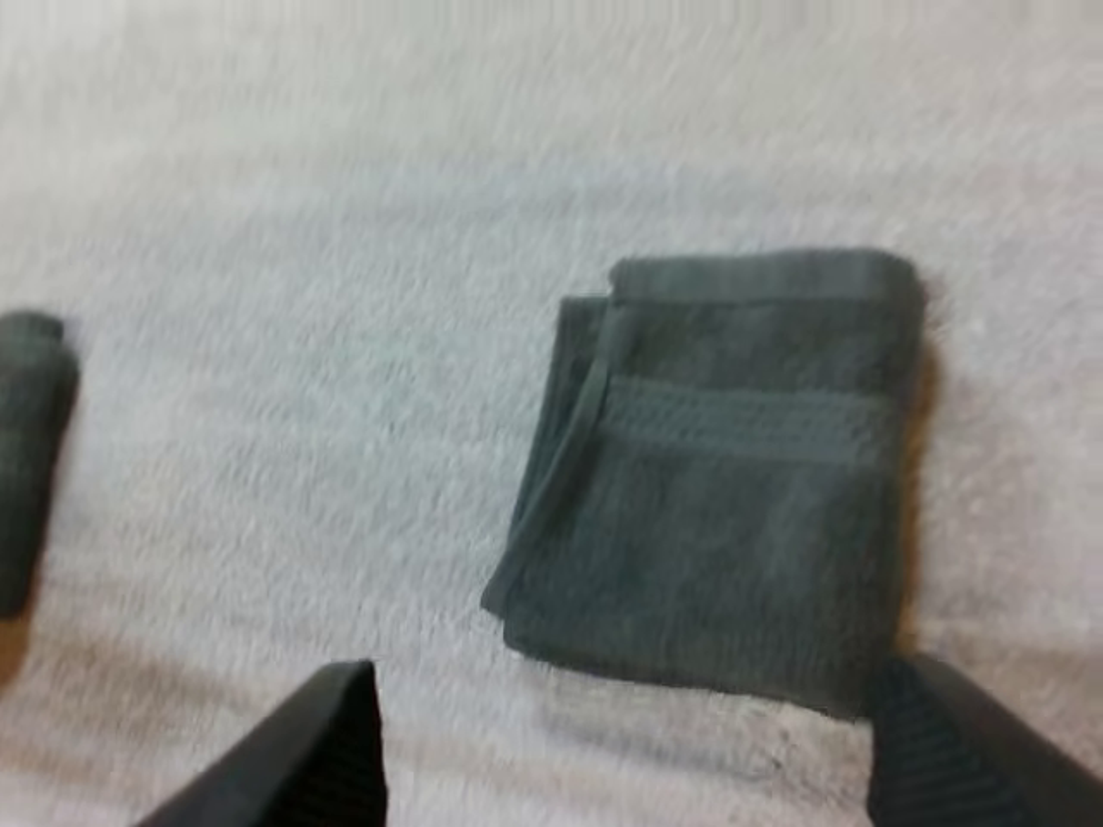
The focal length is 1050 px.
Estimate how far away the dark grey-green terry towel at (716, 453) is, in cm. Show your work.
True size: about 15.3 cm
Opposite edges: (677, 684), (751, 256)
Size in pixels = sqrt((751 - 677)^2 + (684 - 256)^2) = 434 px
Depth = focal length * true size / size in pixels = 1050 * 15.3 / 434 = 37.0 cm
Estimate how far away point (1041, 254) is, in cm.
36.3
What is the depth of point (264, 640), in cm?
45.5
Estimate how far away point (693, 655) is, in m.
0.345
